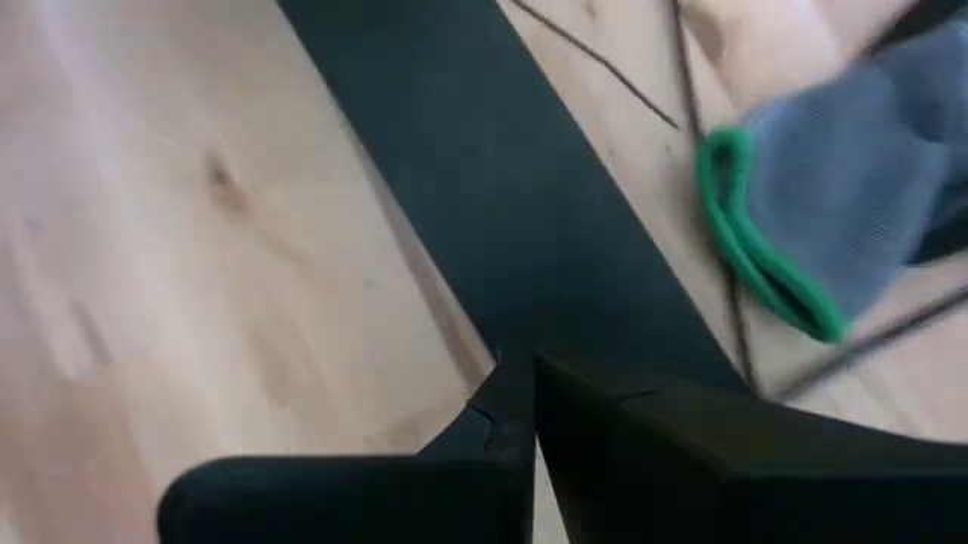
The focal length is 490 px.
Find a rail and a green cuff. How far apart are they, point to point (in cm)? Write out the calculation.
Rail: pixel (484, 197), depth ≈ 17.8 cm
Green cuff: pixel (737, 228), depth ≈ 16.0 cm
Difference across the image ≈ 8.4 cm
Depth difference = 17.8 - 16.0 = 1.8 cm
Total distance = sqrt(difference across the image^2 + depth difference^2) = sqrt(8.4^2 + 1.8^2) = 8.6 cm
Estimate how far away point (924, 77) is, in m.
0.158
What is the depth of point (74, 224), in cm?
18.7
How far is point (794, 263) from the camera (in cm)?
15.5
